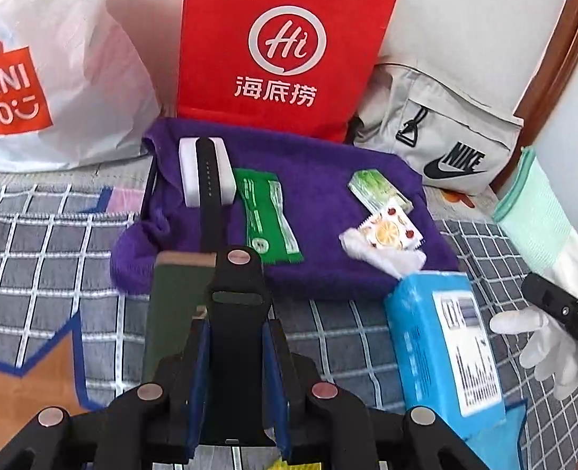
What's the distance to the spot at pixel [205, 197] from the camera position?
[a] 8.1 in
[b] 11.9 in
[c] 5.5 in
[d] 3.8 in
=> b
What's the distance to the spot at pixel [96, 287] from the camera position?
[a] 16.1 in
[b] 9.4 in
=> b
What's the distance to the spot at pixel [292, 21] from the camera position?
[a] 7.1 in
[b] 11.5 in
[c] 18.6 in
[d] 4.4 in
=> b
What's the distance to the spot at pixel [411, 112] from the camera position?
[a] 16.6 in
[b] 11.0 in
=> a
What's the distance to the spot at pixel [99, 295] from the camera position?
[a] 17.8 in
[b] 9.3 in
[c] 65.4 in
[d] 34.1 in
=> b
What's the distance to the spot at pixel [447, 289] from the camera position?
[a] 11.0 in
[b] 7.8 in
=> a
